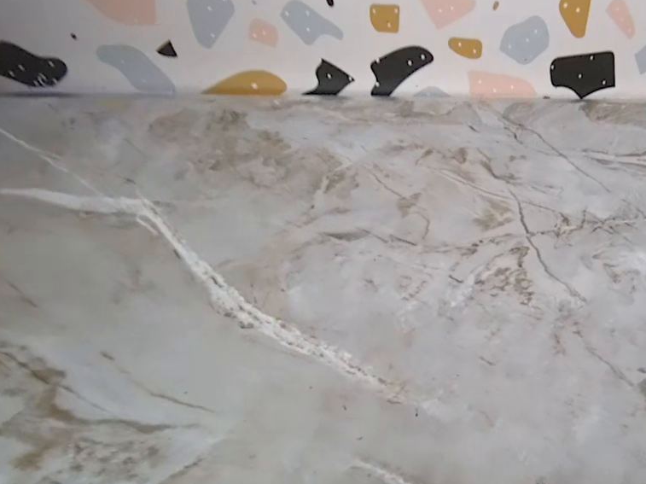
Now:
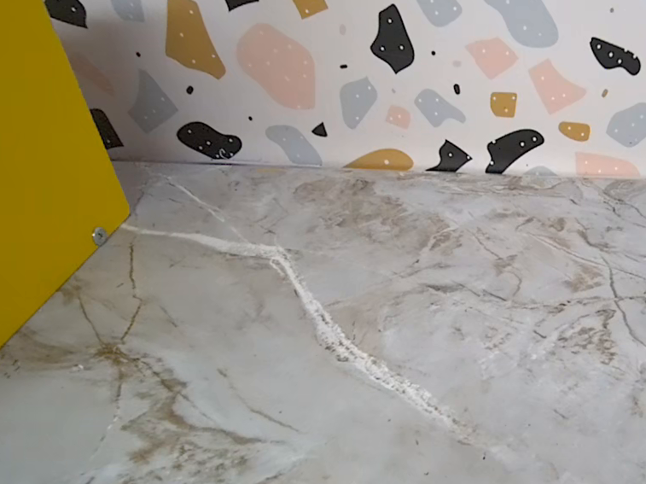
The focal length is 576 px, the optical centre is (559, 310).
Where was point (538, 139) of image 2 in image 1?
[427, 57]
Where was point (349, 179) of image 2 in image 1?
[214, 111]
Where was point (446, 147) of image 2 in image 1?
[324, 67]
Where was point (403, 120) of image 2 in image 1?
[269, 37]
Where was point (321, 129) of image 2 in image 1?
[168, 48]
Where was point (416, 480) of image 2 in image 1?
[349, 446]
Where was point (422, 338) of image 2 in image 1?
[332, 294]
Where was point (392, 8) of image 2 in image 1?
out of view
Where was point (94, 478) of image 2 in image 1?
out of view
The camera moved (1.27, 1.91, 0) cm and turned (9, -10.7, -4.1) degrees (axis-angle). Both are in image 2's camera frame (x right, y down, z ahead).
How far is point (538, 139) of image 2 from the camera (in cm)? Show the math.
Match in image 1: (427, 57)
Lens distortion: small, but non-square pixels can throw off triangulation
Depth ≈ 48.5 cm
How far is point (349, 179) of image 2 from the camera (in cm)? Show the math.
Match in image 1: (214, 111)
Lens distortion: small, but non-square pixels can throw off triangulation
Depth ≈ 43.4 cm
